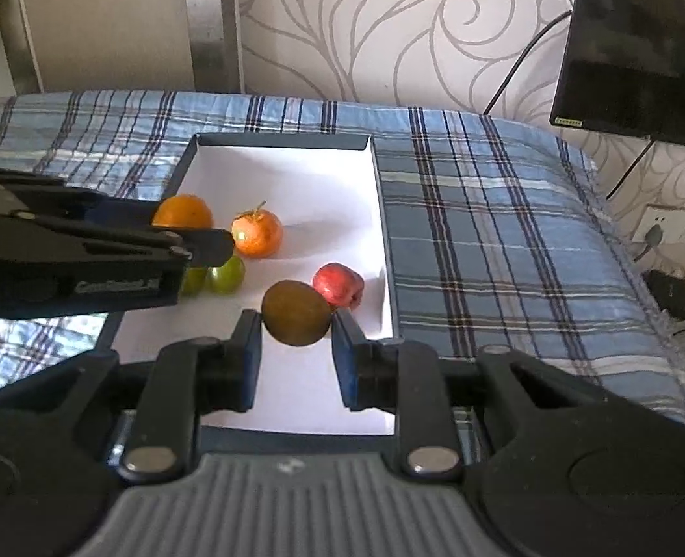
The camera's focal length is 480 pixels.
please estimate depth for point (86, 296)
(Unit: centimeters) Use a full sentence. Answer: The estimated depth of point (86, 296) from the camera is 13.6 cm.
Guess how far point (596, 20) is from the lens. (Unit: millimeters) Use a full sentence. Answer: The z-distance from the camera to point (596, 20) is 483 mm.
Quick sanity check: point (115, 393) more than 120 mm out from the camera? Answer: no
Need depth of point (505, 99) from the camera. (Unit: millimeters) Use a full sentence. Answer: In this image, the depth of point (505, 99) is roughly 661 mm.
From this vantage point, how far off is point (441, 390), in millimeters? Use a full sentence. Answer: The distance from the camera to point (441, 390) is 81 mm.
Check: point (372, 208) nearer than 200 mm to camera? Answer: no
